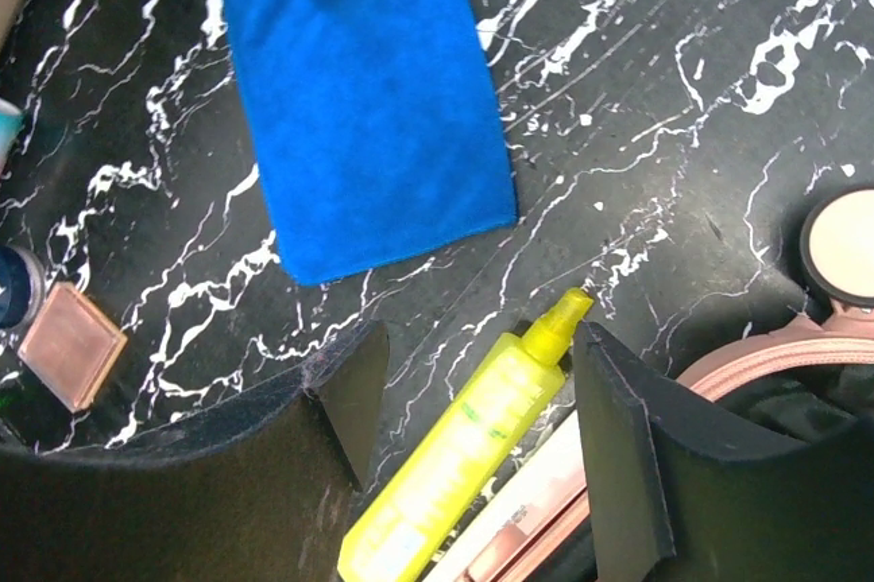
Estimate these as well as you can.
- From the camera's view, which side of the gripper is the round compact near (873, 237) on, left or right?
- right
- To drag the round compact near (873, 237) away from the centre of the photo, which way should it be pulled, right or left?
- right
